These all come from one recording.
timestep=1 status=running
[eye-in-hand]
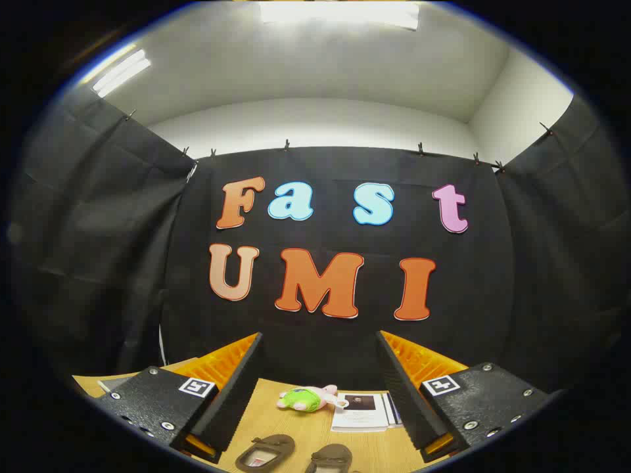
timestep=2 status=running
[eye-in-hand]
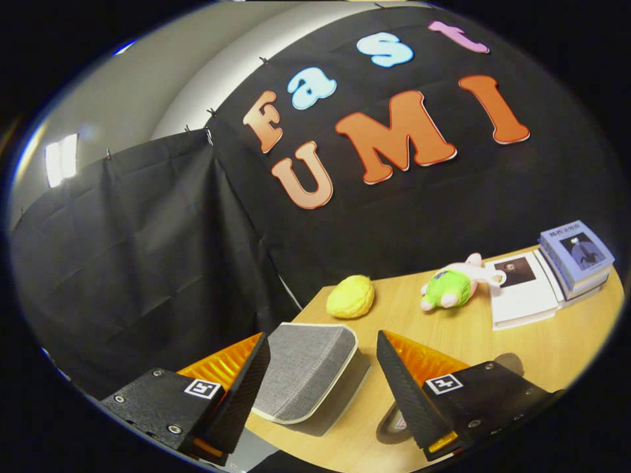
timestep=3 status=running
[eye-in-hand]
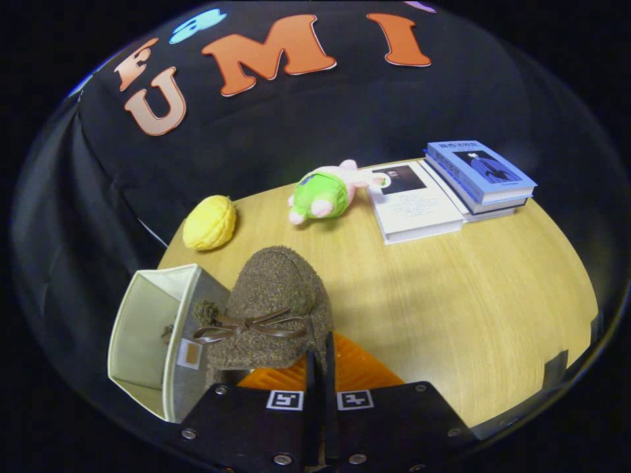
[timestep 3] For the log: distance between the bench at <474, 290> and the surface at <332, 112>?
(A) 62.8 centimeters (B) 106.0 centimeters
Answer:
(A)
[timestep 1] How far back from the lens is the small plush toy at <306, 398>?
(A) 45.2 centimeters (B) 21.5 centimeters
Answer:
(A)
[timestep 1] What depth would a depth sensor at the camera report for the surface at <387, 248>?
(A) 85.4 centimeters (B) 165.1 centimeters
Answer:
(A)
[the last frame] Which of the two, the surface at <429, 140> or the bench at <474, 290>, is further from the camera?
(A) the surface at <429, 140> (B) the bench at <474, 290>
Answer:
(A)
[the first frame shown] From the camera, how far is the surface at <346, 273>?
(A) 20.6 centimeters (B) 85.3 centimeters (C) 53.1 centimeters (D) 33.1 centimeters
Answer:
(B)
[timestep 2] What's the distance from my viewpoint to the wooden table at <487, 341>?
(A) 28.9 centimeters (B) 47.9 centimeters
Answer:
(A)
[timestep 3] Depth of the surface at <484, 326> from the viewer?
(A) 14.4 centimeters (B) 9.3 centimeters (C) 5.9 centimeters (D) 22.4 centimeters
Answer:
(D)
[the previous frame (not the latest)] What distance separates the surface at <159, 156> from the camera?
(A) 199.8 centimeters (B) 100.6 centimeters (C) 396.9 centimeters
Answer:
(B)
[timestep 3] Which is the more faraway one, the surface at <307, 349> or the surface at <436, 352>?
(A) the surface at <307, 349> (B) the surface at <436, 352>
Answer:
(B)
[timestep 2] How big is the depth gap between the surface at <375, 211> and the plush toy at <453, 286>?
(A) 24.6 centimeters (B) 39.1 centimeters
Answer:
(B)
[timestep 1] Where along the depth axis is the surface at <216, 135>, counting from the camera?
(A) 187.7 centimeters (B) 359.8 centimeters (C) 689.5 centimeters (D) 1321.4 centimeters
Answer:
(A)
